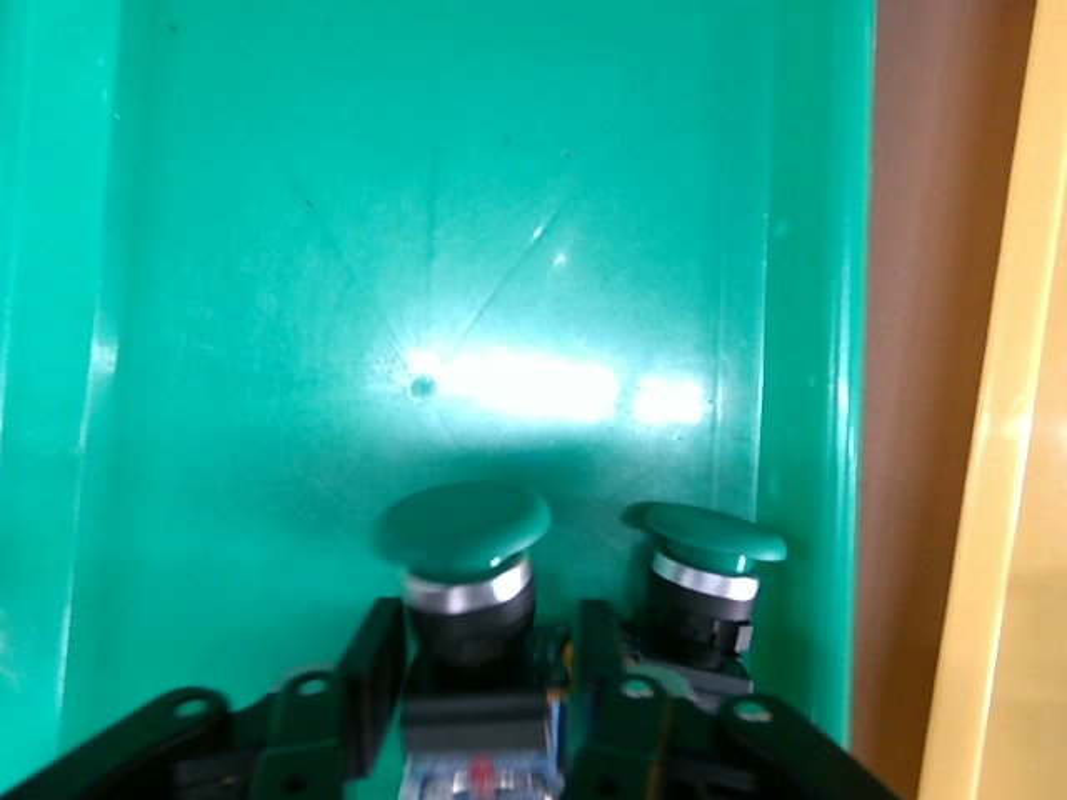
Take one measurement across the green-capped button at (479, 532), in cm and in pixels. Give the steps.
Real span: about 3.8 cm
Edges: (375, 532), (544, 532)
Span in the image = 544 - 375 = 169 px
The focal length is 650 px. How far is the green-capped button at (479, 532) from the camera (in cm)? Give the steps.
Distance = focal length * real span / span in the image = 650 * 3.8 / 169 = 14.6 cm
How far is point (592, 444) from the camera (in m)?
0.199
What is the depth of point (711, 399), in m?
0.199
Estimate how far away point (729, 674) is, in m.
0.167
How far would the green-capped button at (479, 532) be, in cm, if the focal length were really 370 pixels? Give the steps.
Distance = focal length * real span / span in the image = 370 * 3.8 / 169 = 8.3 cm
